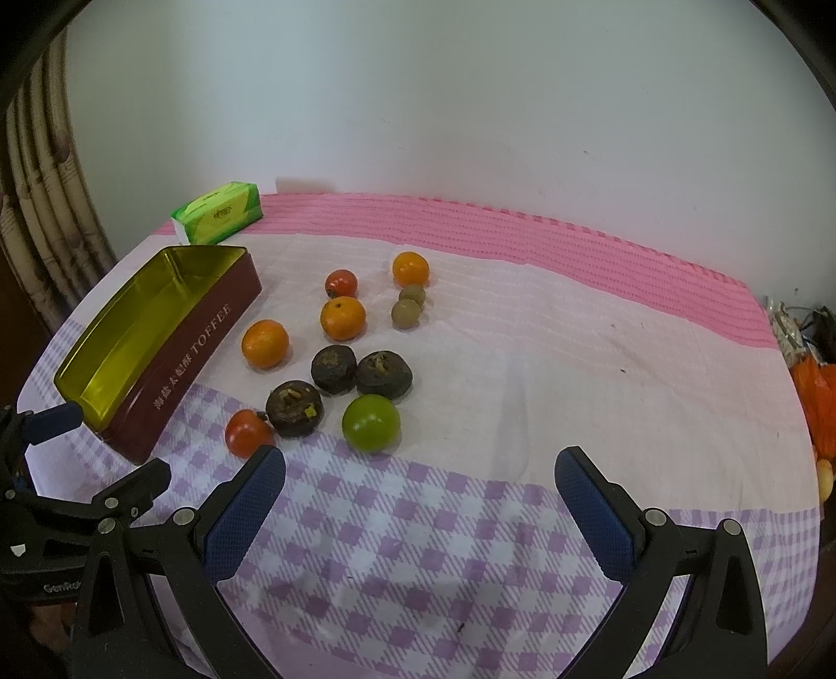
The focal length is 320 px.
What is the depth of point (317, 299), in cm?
30.3
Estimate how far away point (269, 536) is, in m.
0.161
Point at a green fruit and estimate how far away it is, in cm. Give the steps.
Location: (371, 423)
Edges: (341, 424), (401, 424)
Apparent size = 401 - 341 = 60 px
True size ≈ 3.7 cm
Depth = focal length × true size / apparent size = 320 × 3.7 / 60 = 19.7 cm
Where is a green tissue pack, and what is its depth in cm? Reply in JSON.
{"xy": [218, 213], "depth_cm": 37.1}
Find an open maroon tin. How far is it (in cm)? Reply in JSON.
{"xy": [173, 355], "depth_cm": 20.7}
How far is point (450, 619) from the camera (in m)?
0.134
